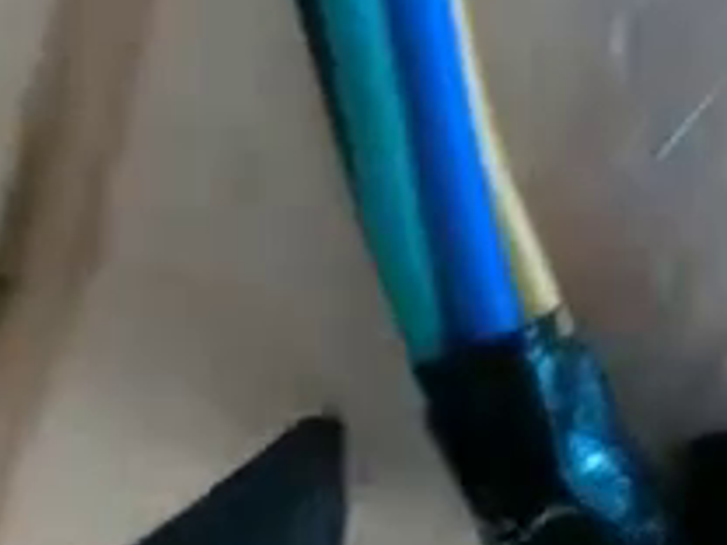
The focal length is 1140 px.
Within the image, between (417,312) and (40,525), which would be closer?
(417,312)

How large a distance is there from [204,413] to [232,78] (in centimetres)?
2.9

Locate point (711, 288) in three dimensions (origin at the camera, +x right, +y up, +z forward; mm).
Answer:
(27, -1, 87)

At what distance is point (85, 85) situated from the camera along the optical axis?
9.2 centimetres

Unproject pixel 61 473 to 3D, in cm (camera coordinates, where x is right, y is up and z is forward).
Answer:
(-2.7, -1.8, 10.4)

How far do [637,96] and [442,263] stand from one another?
0.063 ft

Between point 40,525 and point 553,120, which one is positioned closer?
point 553,120

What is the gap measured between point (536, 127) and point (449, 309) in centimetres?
1.5

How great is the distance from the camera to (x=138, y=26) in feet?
0.29

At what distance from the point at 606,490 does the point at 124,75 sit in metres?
0.05

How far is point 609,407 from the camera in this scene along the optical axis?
3.49 inches

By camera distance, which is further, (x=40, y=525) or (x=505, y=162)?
(x=40, y=525)

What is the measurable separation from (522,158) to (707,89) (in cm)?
1.5

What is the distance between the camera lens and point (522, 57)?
0.274 feet

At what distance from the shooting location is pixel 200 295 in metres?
0.10

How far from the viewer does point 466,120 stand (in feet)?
0.27

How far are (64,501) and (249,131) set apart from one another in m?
0.04

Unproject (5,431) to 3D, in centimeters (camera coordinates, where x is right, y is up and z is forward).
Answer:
(-3.3, -1.5, 10.5)

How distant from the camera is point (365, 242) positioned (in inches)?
3.58

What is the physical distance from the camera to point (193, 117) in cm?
9.1

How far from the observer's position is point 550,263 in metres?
0.09
